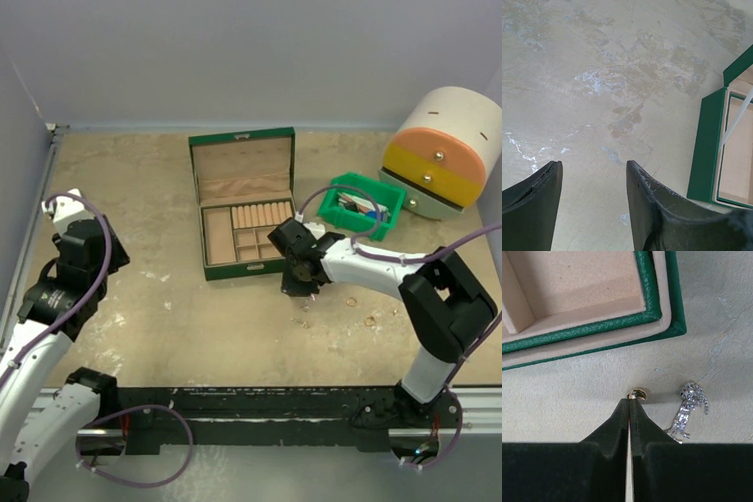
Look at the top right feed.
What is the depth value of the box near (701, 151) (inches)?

Around 14.1 in.

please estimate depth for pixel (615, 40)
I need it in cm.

Pixel (615, 40) sits about 38.2 cm away.

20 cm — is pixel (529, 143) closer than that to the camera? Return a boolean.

False

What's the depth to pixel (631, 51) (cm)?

38.6 cm or so.

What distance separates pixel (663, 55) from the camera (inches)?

Depth: 15.8 in.

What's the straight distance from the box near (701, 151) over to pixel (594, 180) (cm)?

Looks like 16.8 cm.

